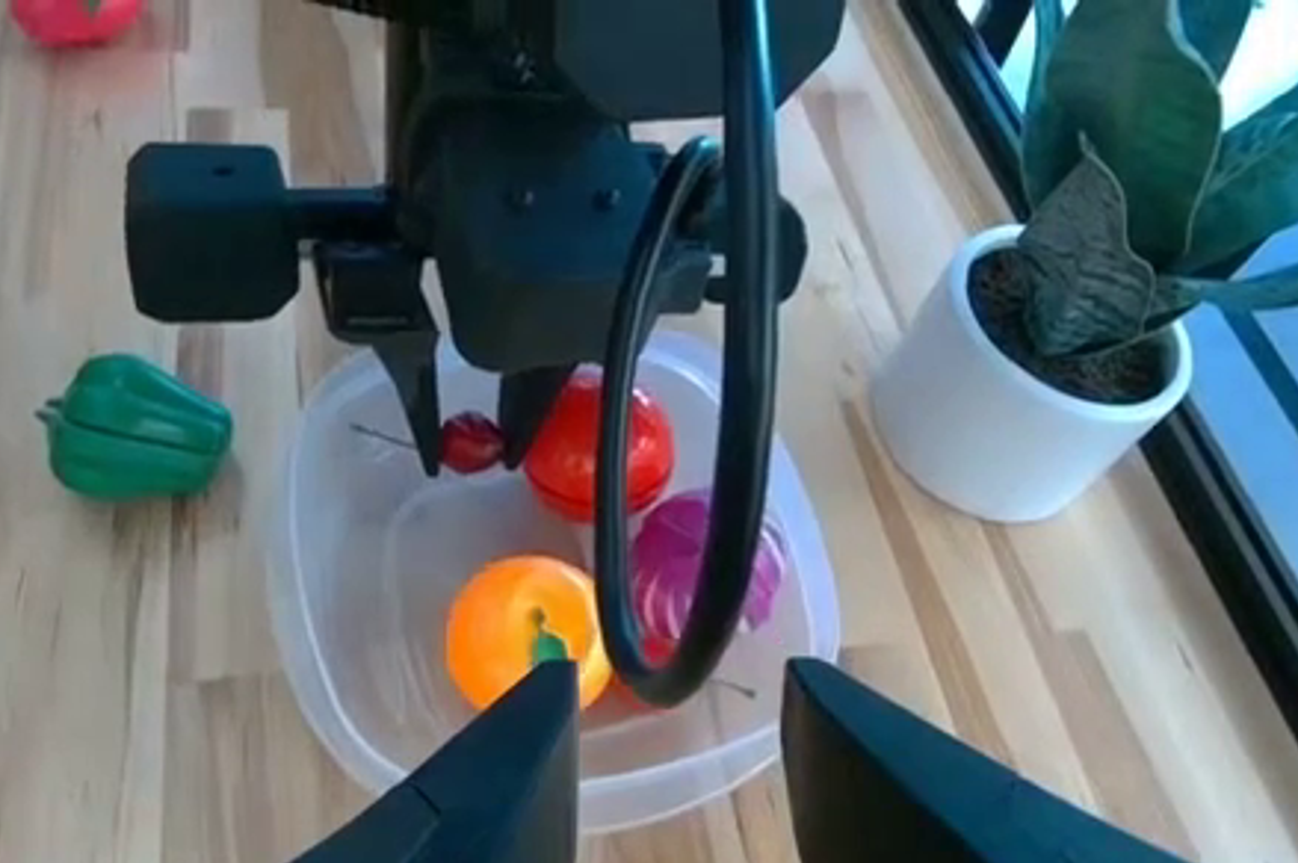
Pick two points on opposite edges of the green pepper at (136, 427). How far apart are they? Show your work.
Real size ≈ 4.7 cm
Edge pixels: (136, 356), (136, 500)
Size in pixels = 500 − 356 = 144 px
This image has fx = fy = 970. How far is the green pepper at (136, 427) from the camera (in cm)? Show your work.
Distance from the camera = focal length × real size / size in pixels = 970 × 4.7 / 144 = 31.7 cm
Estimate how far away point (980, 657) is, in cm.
36.6
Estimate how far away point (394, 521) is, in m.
0.35
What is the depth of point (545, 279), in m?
0.20
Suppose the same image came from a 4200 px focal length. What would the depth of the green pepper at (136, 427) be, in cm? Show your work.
Distance from the camera = focal length × real size / size in pixels = 4200 × 4.7 / 144 = 137.1 cm
